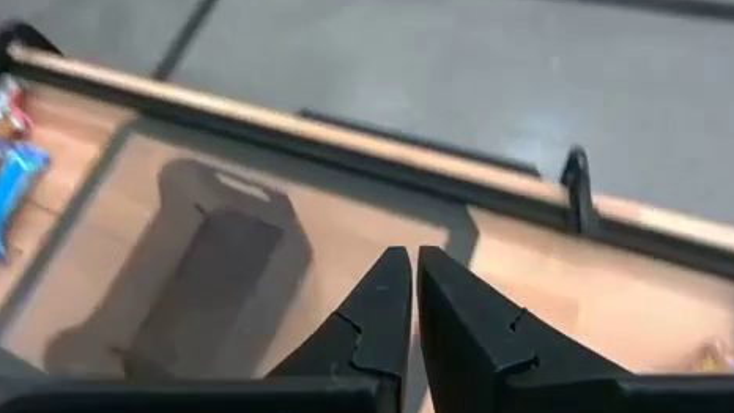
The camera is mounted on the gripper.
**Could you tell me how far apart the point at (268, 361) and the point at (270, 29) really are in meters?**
1.55

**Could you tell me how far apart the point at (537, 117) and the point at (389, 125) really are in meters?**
0.42

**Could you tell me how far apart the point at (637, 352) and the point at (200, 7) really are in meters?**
1.92

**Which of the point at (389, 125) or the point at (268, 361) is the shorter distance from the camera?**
point at (268, 361)

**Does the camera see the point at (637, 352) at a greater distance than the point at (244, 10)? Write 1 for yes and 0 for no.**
0

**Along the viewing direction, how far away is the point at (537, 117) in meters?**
1.42

